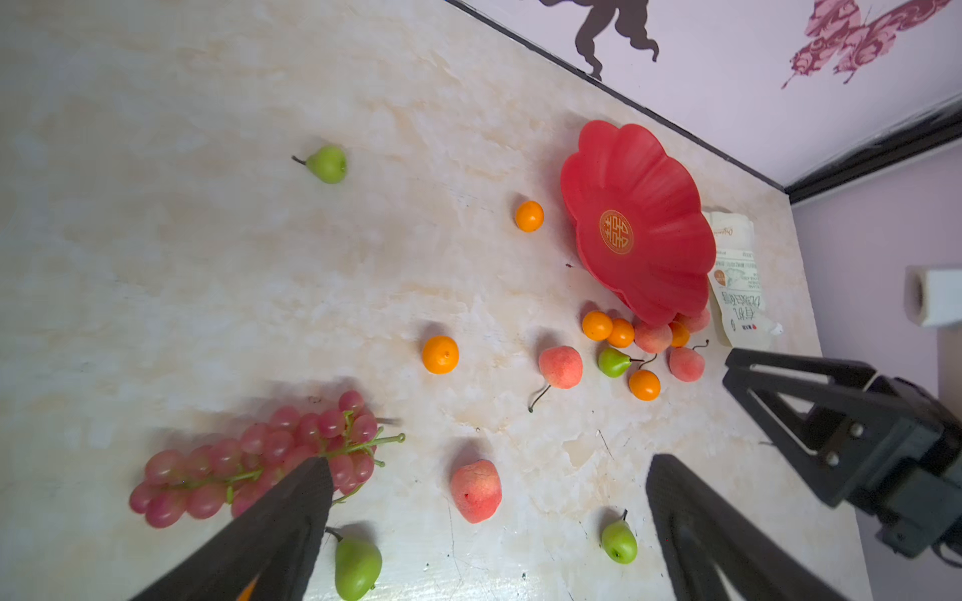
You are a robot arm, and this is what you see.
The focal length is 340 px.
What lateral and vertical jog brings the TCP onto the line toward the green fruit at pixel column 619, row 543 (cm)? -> Translate 13.0 cm right and 26.3 cm down.
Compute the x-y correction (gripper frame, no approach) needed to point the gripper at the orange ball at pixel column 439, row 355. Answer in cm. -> To center the orange ball at pixel column 439, row 355 on the tool axis, the gripper moves 3.7 cm left and 9.1 cm down.
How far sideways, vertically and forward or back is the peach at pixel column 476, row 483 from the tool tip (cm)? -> 0.6 cm left, 16.4 cm down and 11.4 cm forward to get there.
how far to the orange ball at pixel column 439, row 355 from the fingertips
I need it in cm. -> About 19.8 cm from the orange ball at pixel column 439, row 355.
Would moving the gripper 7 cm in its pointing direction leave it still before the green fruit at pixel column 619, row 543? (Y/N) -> Y
